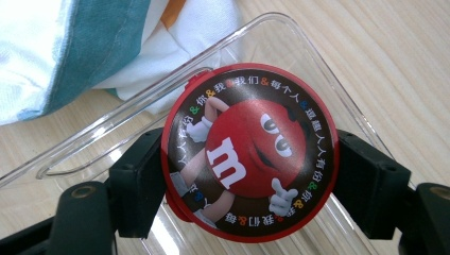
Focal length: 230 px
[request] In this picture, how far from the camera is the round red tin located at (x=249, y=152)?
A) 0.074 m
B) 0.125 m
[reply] A) 0.074 m
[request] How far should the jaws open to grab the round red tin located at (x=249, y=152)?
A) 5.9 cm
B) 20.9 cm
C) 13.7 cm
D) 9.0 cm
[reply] A) 5.9 cm
